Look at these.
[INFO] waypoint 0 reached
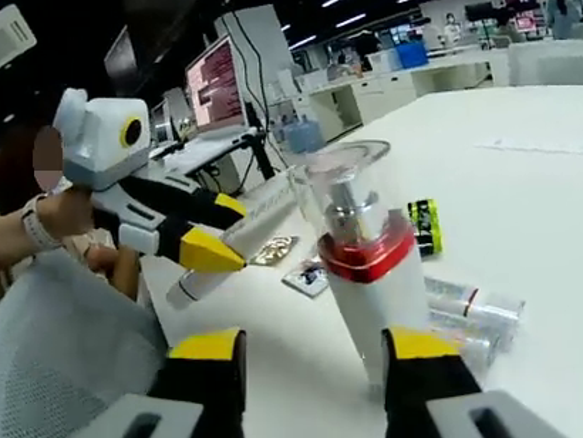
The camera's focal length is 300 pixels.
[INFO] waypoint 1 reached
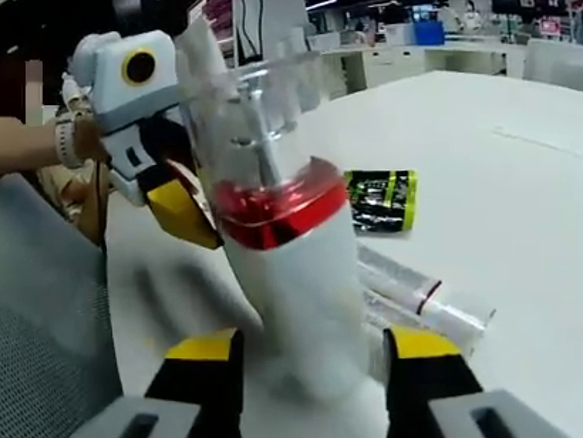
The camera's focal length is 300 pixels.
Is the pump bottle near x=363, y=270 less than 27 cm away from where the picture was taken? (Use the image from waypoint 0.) yes
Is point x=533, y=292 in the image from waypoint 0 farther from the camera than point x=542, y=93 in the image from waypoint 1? no
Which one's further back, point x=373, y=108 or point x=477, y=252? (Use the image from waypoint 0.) point x=373, y=108
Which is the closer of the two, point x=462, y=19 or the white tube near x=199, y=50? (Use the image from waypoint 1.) the white tube near x=199, y=50
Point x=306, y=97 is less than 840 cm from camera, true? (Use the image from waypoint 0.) yes
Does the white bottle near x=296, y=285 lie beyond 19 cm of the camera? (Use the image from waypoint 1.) no
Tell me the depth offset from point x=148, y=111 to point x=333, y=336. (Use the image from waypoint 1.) -8.4 cm
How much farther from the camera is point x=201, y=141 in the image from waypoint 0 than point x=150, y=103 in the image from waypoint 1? 63.7 cm
